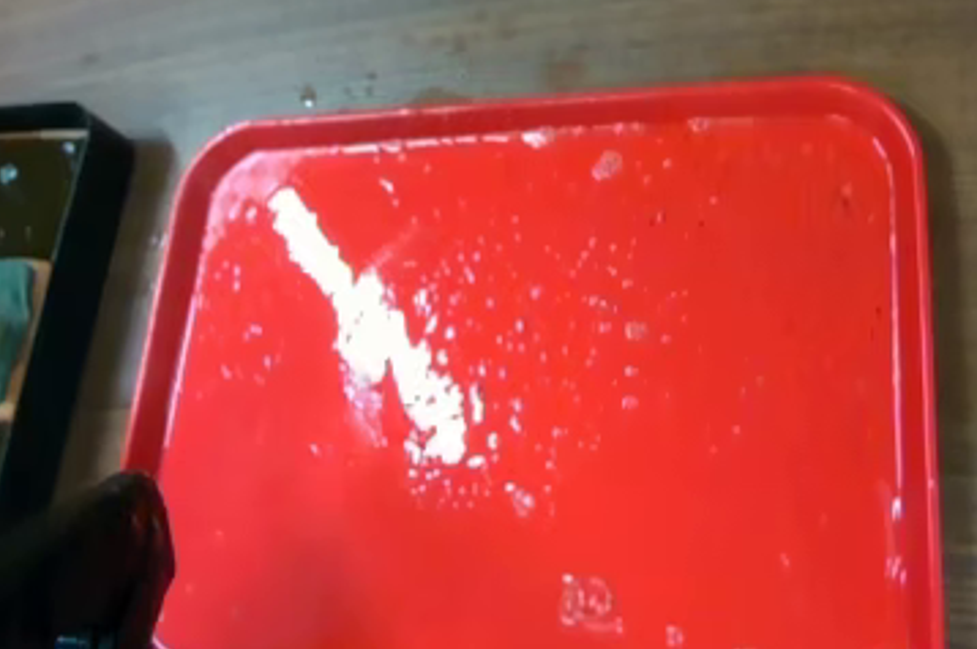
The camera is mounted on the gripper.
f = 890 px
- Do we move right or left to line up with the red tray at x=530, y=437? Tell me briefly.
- Should be left.
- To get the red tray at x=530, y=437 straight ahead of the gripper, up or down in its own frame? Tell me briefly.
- It's down in the gripper's frame.
